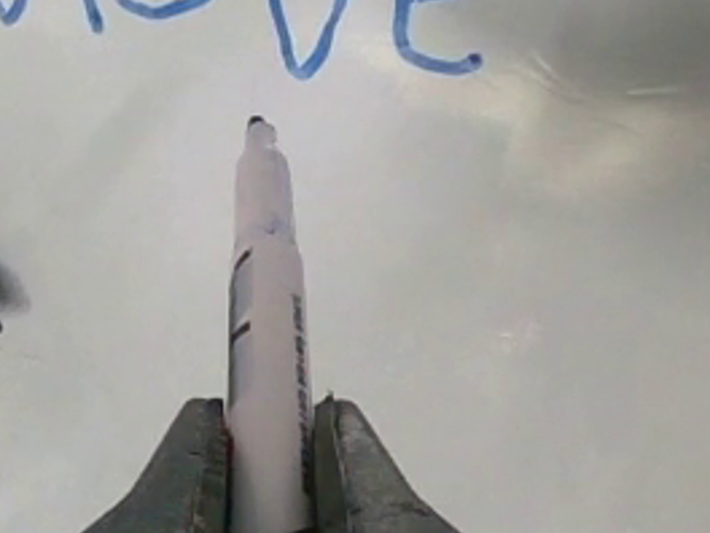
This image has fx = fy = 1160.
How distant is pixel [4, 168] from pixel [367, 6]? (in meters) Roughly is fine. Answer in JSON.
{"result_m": 0.11}
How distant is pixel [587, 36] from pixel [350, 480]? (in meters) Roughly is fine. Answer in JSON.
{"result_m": 0.14}
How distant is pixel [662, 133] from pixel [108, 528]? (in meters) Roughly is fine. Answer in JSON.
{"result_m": 0.17}
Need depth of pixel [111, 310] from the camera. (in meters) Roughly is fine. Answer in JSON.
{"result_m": 0.30}
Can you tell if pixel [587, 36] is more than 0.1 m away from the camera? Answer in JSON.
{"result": true}
